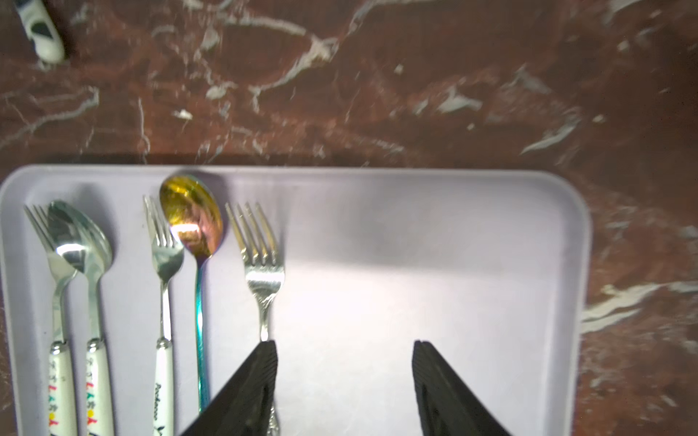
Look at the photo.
Input: Does moving the ornate fork at [263, 261] a short way to the right in the image take it farther from the white handle at [61, 388]?
Output: yes
Input: Was the camera aimed too far right to have the white handle at [61, 388] centred?
Output: yes
Input: If the image gets a direction arrow showing which way the spoon at [83, 249] must move to reach the gripper, does it point left or right?
Output: right
Input: If the camera were pointing due north, would the spoon at [83, 249] be east or west of the ornate fork at [263, 261]?
Output: west
